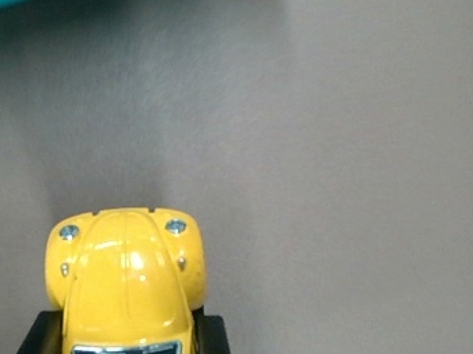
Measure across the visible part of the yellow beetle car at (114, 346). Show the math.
True size: about 3.7 cm
Endpoints: (63, 346), (196, 346)
Size in pixels = 196 - 63 = 133 px
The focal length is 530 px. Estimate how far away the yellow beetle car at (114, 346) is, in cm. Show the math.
Depth = focal length * true size / size in pixels = 530 * 3.7 / 133 = 14.7 cm
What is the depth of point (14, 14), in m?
0.219
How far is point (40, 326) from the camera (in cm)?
15.0
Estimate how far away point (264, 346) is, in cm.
23.0
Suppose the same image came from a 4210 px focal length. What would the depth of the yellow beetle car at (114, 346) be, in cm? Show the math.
Depth = focal length * true size / size in pixels = 4210 * 3.7 / 133 = 117.1 cm
